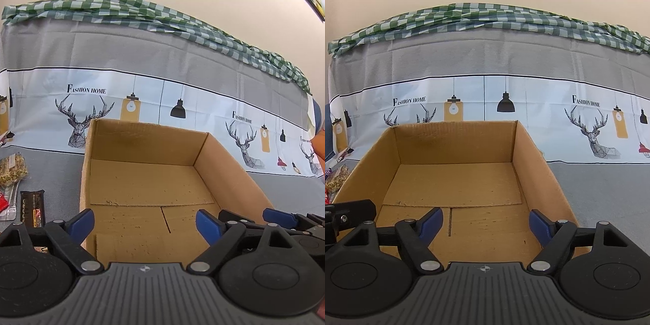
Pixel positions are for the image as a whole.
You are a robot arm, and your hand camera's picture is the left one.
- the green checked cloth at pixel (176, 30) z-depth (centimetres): 53.6
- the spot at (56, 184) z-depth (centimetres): 34.9
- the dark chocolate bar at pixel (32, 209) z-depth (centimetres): 26.7
